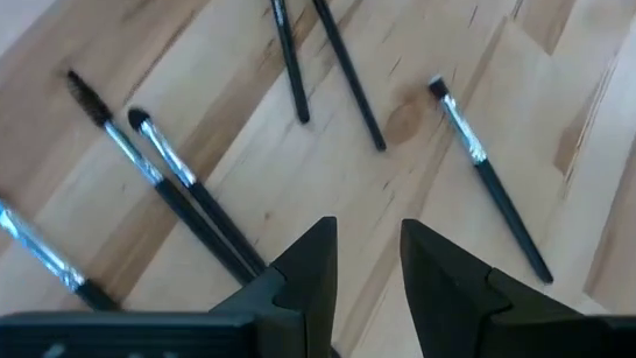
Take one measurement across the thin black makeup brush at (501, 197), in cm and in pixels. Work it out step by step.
Actual size ≈ 13.5 cm
Endpoints: (433, 79), (551, 283)
Apparent size = √((551 − 433)² + (283 − 79)²) = 236 px
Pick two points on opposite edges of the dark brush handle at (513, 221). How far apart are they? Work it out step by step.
Actual size ≈ 8.1 cm
Endpoints: (480, 162), (547, 282)
Apparent size = √((547 − 480)² + (282 − 162)²) = 137 px
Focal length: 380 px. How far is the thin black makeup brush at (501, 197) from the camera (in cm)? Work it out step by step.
Depth = focal length × actual size / apparent size = 380 × 13.5 / 236 = 21.7 cm
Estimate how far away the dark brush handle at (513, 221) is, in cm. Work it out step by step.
Depth = focal length × actual size / apparent size = 380 × 8.1 / 137 = 22.5 cm
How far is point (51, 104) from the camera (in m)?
0.145
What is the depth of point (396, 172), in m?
0.194
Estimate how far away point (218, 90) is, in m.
0.167
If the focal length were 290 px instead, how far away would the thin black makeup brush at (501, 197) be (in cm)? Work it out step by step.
Depth = focal length × actual size / apparent size = 290 × 13.5 / 236 = 16.6 cm
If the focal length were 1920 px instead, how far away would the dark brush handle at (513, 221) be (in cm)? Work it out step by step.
Depth = focal length × actual size / apparent size = 1920 × 8.1 / 137 = 113.5 cm
